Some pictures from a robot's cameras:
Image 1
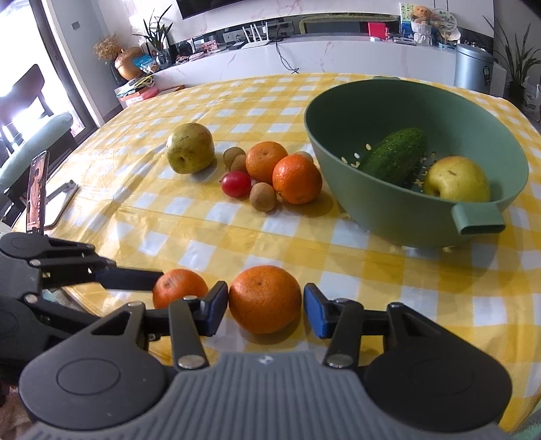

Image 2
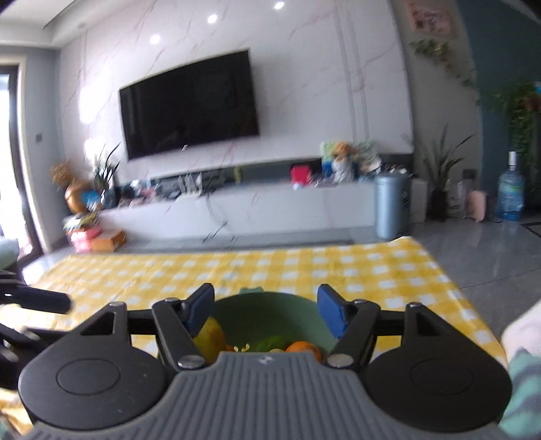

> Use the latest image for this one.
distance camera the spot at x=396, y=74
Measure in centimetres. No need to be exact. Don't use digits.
one hundred fifty centimetres
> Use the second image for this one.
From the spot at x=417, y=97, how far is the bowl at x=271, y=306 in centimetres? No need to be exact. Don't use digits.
two hundred three centimetres
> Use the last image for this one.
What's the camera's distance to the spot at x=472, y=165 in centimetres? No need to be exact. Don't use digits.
one hundred sixty-one centimetres
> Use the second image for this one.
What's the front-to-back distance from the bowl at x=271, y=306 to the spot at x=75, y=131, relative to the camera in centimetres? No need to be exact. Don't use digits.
one hundred sixty-nine centimetres
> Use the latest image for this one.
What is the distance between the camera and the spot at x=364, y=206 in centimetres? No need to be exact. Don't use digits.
one hundred sixty-five centimetres
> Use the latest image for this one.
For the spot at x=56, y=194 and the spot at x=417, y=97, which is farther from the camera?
the spot at x=56, y=194
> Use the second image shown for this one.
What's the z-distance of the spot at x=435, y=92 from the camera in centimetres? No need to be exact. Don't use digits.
one hundred forty-eight centimetres
